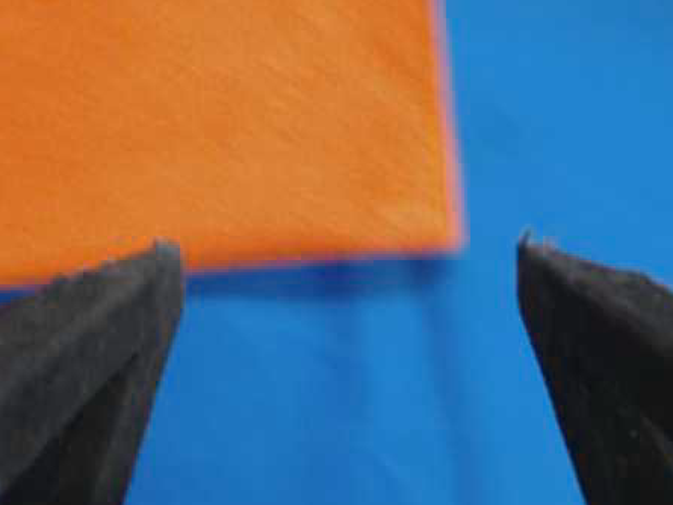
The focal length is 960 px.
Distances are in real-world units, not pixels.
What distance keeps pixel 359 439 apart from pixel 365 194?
0.08 meters

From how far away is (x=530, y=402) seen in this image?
1.002ft

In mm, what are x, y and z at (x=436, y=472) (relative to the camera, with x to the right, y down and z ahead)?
(31, 68, 299)

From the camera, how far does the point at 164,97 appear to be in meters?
0.30

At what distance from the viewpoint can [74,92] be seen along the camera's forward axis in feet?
0.99

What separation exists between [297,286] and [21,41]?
119mm

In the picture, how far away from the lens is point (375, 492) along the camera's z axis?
29.6 cm

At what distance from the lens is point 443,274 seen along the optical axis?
0.31 m

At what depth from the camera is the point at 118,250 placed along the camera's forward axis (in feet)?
0.96

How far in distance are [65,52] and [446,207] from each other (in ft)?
0.43

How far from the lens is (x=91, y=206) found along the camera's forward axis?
0.29 meters

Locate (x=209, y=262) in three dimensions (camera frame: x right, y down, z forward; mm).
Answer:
(-39, 3, 297)

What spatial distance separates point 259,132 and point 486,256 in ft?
0.28

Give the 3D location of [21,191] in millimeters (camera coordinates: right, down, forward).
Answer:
(-98, -19, 296)

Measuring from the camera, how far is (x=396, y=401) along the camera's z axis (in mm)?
303

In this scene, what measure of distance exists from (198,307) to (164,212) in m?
0.03

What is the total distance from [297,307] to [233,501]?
6.2cm

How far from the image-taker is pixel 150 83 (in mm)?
306
